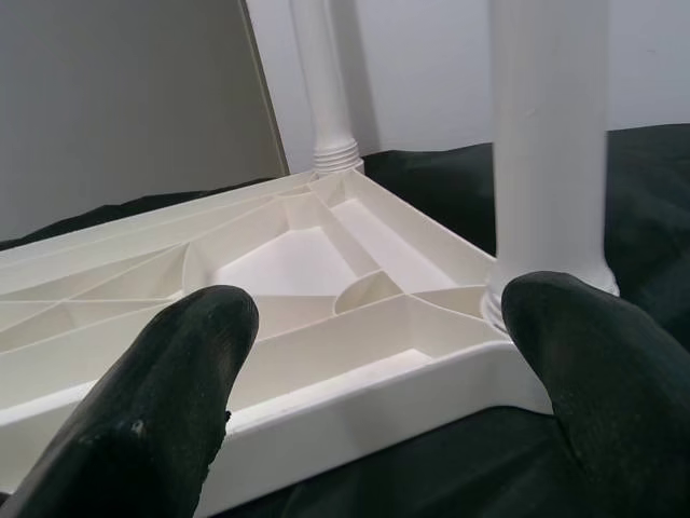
Question: does pixel (x=403, y=352) exceed 10 cm in distance from the camera
(yes/no)
Answer: yes

Question: which one is more distant pixel (x=127, y=358) or pixel (x=391, y=311)
Answer: pixel (x=391, y=311)

Question: How far is pixel (x=375, y=65) from where the picture was taken, in centimetres?
Answer: approx. 49.3 cm

Question: Estimate the camera's range to pixel (x=624, y=389). I need it in centimetres.
Answer: approx. 6.4 cm

Question: Okay, pixel (x=422, y=100) versus pixel (x=542, y=352): which one's closer to the camera?
Answer: pixel (x=542, y=352)

Question: Let me check the distance from pixel (x=127, y=358) to pixel (x=542, y=352). I need it in centimetres.
Answer: approx. 7.5 cm

